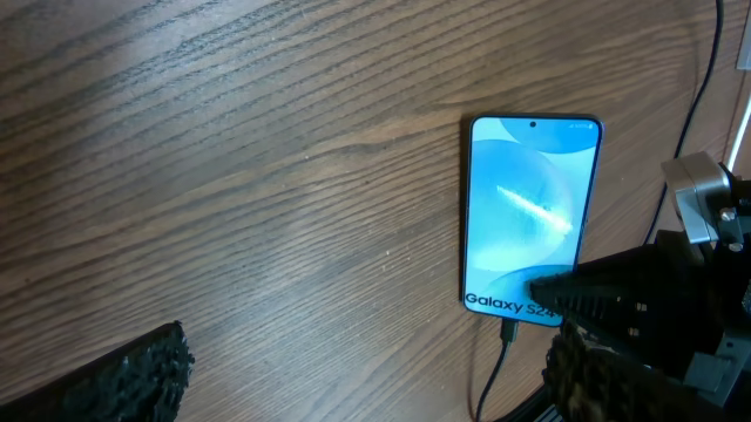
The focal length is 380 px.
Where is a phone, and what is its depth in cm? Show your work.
Location: (533, 151)
Edges: (465, 201), (583, 224)
Size in pixels = sqrt((583 - 465)^2 + (224 - 201)^2) = 120 px
True size ≈ 7.6 cm
Distance from the camera = focal length * true size / size in pixels = 380 * 7.6 / 120 = 24.1 cm
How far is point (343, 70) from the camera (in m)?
0.196
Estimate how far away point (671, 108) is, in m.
0.393
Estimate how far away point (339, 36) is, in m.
0.189
